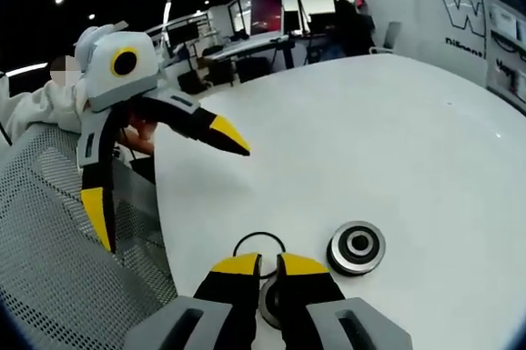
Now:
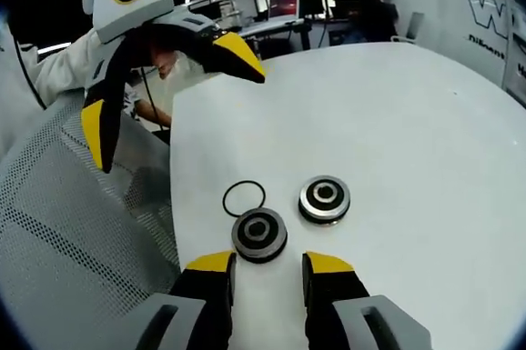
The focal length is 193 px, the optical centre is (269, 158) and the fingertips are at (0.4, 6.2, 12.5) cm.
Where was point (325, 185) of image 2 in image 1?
[359, 234]
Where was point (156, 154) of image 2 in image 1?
[136, 190]
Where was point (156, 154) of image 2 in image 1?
[137, 190]
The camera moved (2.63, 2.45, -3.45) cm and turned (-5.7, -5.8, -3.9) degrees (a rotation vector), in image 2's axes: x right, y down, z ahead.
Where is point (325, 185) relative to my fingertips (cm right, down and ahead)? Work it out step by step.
Match in image 1: (359, 234)
Lens distortion: too large to triangulate
Depth ≈ 15.5 cm
Right of the camera ≈ 4.6 cm
Down from the camera ≈ 2.3 cm
Offset = (right, down, depth) - fingertips = (4.6, 2.3, 15.5) - (0.4, 6.2, 12.5) = (4.2, -3.9, 3.0) cm
If I closed now, would that point be between the fingertips? no
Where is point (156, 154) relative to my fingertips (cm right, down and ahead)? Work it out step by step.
Match in image 1: (136, 190)
Lens distortion: too large to triangulate
Depth ≈ 25.8 cm
Right of the camera ≈ -17.3 cm
Down from the camera ≈ -0.6 cm
Offset = (right, down, depth) - fingertips = (-17.3, -0.6, 25.8) - (0.4, 6.2, 12.5) = (-17.7, -6.8, 13.3) cm
If I closed now, would that point be between the fingertips? no
